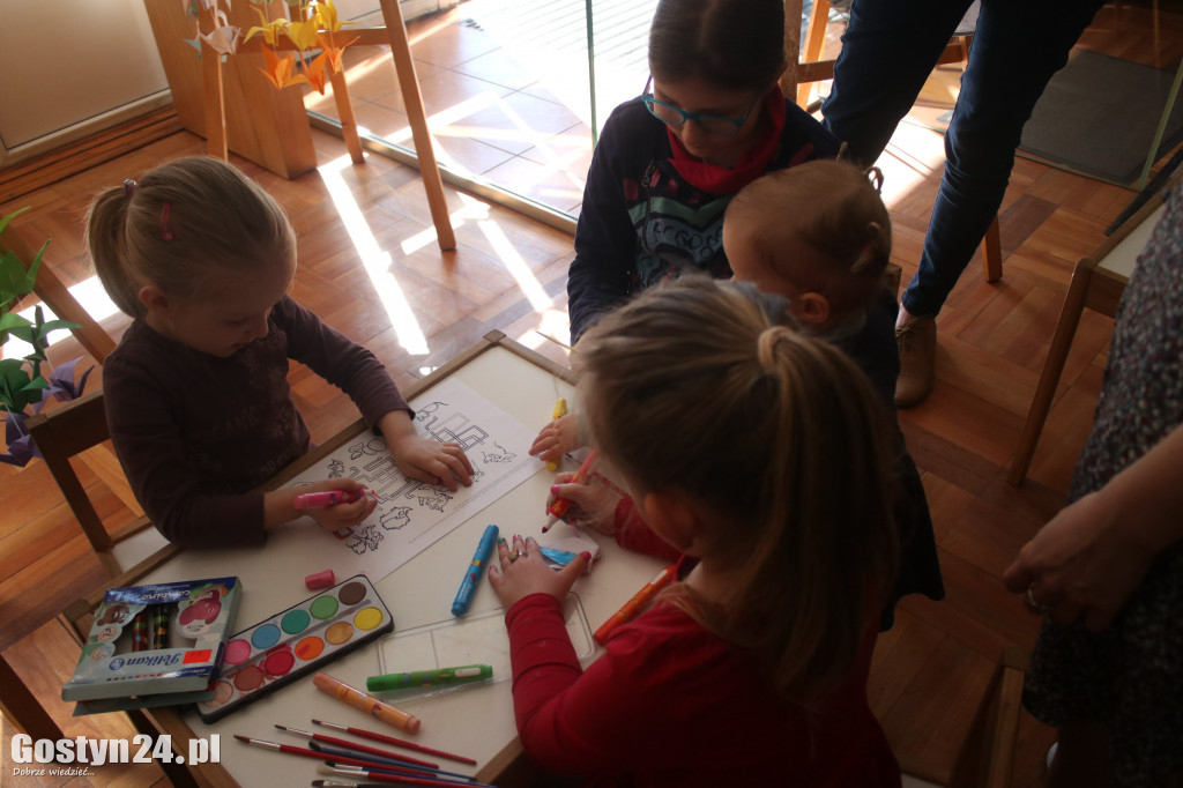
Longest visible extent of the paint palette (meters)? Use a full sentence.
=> Measured end to end, the paint palette is approximately 0.208 metres.
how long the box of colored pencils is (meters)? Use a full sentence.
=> At full length, the box of colored pencils measures close to 0.204 metres.
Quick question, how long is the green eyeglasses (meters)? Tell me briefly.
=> Physically, the green eyeglasses are about 0.122 metres in length.
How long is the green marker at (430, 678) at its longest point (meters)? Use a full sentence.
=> The length of the green marker at (430, 678) is about 0.122 metres.
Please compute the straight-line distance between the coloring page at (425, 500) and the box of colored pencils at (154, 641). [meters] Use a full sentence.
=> The distance of the coloring page at (425, 500) from the box of colored pencils at (154, 641) is about 0.321 metres.
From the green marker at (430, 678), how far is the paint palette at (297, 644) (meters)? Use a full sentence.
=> Measured in 3D, the distance from the green marker at (430, 678) to the paint palette at (297, 644) is 0.145 metres.
